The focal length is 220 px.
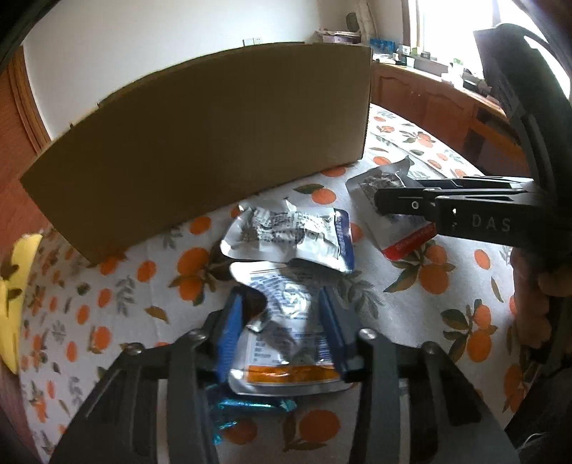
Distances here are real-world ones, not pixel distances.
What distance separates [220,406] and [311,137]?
0.201 meters

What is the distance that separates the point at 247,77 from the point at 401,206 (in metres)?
0.132

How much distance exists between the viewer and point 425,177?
0.196 m

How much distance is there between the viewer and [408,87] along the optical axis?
97.3 centimetres

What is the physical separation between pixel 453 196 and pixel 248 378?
132mm

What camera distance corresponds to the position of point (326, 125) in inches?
6.54

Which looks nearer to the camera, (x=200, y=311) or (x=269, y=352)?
(x=269, y=352)

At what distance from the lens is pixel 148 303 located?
0.134m

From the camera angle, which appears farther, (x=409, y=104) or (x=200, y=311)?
(x=409, y=104)

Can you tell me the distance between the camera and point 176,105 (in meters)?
0.106

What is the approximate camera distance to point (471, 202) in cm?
6.9

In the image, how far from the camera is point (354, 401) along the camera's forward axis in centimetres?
8.9

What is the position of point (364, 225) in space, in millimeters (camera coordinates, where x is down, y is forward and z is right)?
(-9, 162, 62)

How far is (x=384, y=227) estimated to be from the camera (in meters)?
0.154

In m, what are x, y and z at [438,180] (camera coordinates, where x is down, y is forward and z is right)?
(-0.045, 0.142, 0.125)

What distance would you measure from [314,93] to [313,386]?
0.616ft

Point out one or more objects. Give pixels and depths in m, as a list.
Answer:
- blue-striped packet (290, 236): 0.137 m
- big cardboard box (200, 150): 0.138 m
- blue foil wrapper (247, 410): 0.090 m
- orange-striped packet (286, 378): 0.089 m
